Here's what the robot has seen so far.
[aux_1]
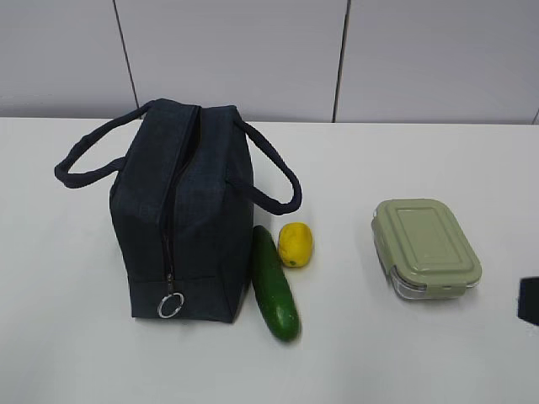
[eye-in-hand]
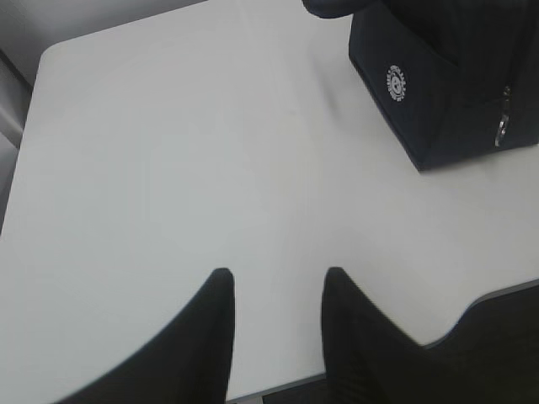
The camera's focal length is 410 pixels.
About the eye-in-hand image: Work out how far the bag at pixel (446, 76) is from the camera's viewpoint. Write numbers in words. Thirty-five centimetres.
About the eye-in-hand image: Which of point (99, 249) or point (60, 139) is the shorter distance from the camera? Point (99, 249).
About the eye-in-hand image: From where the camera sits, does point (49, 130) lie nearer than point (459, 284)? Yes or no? No.
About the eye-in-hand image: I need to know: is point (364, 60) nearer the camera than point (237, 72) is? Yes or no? Yes.
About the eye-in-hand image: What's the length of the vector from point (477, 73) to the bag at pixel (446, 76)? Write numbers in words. Two centimetres.
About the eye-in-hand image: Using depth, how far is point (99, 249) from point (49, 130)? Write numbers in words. Twenty-three centimetres.
